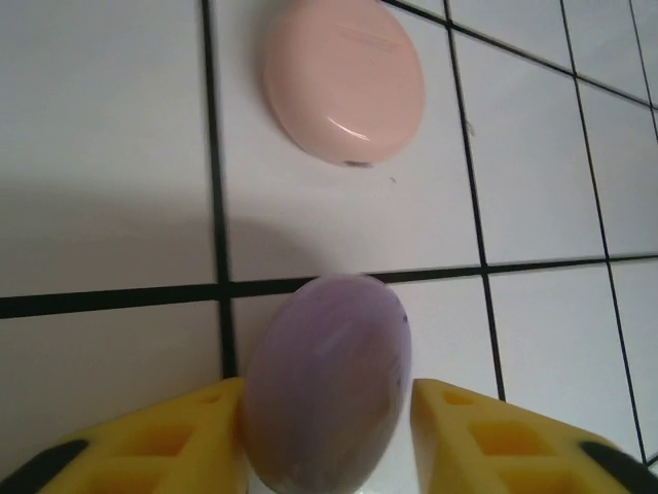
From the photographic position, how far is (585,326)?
18.5cm

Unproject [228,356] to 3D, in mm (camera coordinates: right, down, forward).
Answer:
(-23, 26, 97)

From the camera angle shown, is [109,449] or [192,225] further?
[192,225]

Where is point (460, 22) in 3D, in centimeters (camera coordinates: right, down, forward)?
(5.6, -9.5, 16.8)

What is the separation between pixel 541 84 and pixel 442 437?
0.191m

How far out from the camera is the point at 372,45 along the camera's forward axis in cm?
11.2

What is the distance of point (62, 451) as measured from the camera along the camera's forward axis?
0.062 metres

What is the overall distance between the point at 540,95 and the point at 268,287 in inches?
6.70

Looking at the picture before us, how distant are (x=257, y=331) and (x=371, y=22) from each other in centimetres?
9.0

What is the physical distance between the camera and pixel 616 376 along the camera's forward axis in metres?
0.193

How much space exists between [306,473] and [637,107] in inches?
12.00

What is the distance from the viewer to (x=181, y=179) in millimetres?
97

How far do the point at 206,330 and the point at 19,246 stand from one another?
0.041 metres

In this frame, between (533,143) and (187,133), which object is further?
(533,143)

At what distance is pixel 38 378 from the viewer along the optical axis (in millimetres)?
77

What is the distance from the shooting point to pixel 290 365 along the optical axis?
7.3 cm

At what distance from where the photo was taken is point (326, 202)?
11.9 centimetres

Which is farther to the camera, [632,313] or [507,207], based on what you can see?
[632,313]

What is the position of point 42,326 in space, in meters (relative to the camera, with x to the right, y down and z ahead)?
(-0.056, 0.015, 0.079)

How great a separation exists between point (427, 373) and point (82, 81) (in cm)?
12.2

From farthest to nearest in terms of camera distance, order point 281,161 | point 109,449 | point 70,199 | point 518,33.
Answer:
point 518,33
point 281,161
point 70,199
point 109,449

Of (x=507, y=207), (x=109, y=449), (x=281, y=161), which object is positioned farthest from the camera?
(x=507, y=207)

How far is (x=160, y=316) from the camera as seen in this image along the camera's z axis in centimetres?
9.0
